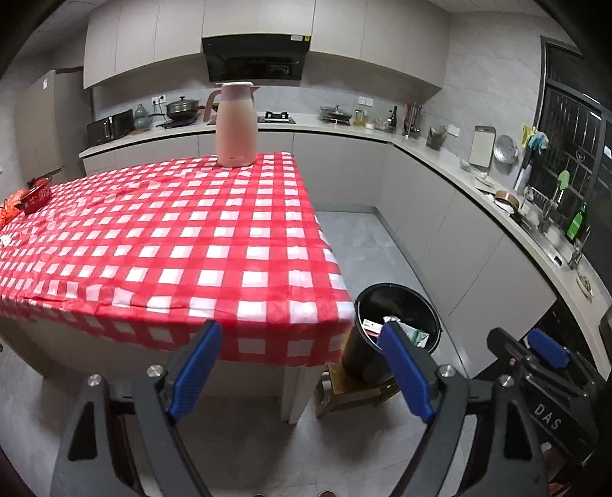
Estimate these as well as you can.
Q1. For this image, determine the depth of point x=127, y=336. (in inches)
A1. 10.5 inches

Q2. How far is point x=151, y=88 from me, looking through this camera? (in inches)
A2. 61.4 inches

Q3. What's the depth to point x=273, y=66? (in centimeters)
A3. 163.0 centimeters

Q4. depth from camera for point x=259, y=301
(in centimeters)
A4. 29.0 centimeters

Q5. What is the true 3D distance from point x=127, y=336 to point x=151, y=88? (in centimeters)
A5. 258.9 centimeters

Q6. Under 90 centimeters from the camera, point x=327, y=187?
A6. Nope

